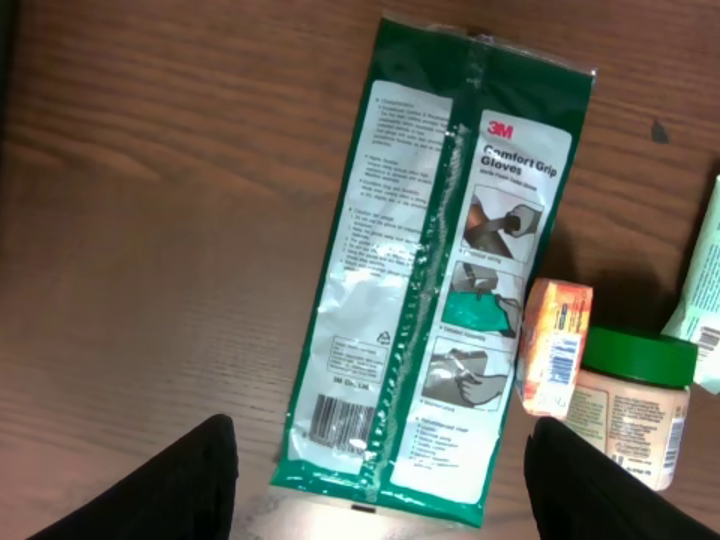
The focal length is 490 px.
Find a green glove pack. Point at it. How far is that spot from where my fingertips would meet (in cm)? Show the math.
Where the fingertips would meet: pixel (373, 443), depth: about 9.5 cm
Green glove pack: pixel (473, 107), depth: about 29.7 cm
Forward = object depth - fingertip depth = 29.7 - 9.5 = 20.2 cm
Right of the fingertips: about 5.9 cm
Down from the fingertips: about -13.4 cm
Distance = sqrt(forward^2 + right^2 + down^2) = sqrt(20.2^2 + 5.9^2 + (-13.4)^2) = 24.9 cm
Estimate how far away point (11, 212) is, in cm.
29.8
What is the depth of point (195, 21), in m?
0.296
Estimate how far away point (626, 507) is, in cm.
6.1
